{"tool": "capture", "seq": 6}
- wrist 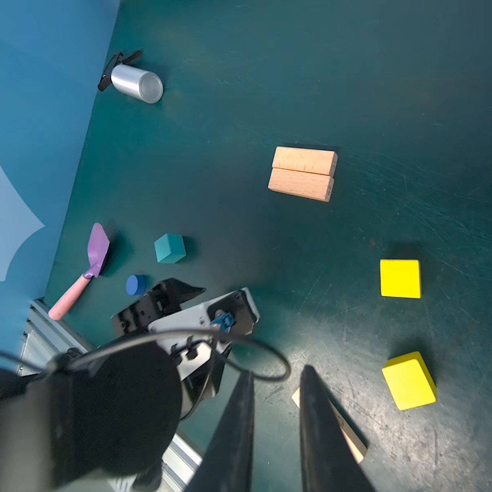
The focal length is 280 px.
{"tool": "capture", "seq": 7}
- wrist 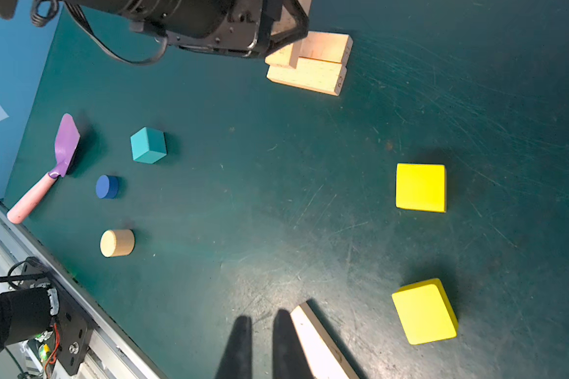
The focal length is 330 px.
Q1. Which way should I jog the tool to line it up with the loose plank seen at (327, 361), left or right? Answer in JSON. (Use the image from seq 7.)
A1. {"value": "right"}

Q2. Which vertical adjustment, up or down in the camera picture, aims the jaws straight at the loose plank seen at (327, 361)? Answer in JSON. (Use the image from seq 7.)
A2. {"value": "down"}

